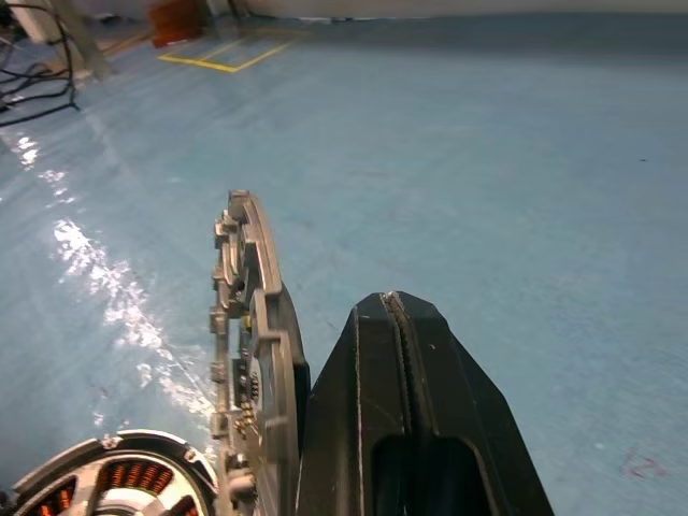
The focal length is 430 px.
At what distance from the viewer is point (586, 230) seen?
226 millimetres

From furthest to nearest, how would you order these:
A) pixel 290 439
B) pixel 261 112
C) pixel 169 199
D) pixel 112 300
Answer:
pixel 261 112 > pixel 169 199 > pixel 112 300 > pixel 290 439

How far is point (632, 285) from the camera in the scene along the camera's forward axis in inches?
7.63

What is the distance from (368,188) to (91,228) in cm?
23.6

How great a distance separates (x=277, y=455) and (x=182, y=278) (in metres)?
0.222

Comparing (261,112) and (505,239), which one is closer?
(505,239)

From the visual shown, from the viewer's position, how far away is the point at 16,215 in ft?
1.346

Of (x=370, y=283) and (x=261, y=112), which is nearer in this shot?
(x=370, y=283)

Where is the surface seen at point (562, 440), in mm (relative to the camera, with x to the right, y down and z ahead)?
(80, 65, 151)

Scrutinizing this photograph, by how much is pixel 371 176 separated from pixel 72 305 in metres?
0.223

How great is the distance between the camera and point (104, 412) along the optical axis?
207mm

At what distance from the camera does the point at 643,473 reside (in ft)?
0.453

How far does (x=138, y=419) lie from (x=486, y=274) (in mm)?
183

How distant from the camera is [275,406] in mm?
72

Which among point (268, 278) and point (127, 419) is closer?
point (268, 278)

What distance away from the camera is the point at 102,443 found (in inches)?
6.51

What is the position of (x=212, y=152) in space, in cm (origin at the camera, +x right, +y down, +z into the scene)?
(-12.2, -10.3, 41.0)

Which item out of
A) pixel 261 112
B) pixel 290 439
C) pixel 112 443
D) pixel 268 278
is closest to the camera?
pixel 290 439

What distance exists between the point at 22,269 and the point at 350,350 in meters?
0.362

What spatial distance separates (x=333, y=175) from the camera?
327 millimetres

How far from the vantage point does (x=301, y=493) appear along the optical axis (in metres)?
0.057

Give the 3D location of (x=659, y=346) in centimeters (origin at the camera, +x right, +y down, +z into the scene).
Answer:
(12.8, 3.5, 16.9)

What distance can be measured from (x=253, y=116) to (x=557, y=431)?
410 millimetres
